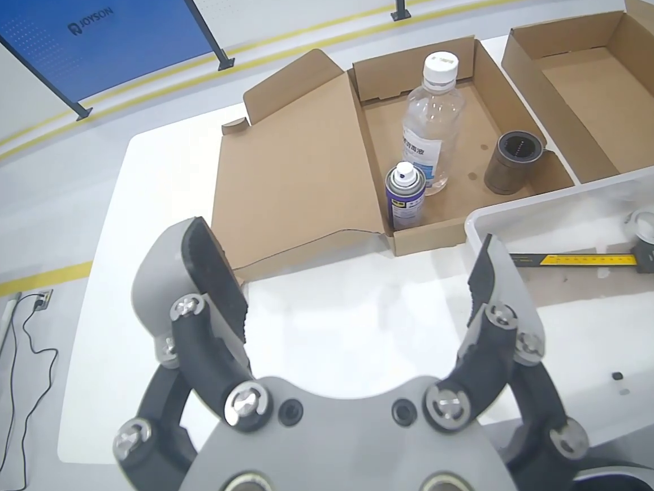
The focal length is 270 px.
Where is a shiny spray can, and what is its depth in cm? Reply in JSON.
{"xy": [406, 196], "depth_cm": 28.9}
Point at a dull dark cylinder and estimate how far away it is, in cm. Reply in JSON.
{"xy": [511, 163], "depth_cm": 31.2}
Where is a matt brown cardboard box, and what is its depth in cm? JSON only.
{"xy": [308, 183], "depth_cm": 38.2}
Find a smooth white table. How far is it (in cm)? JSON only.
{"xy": [331, 319], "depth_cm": 33.6}
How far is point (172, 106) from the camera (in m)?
2.146
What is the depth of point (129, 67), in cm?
221.7
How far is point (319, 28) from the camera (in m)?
2.202
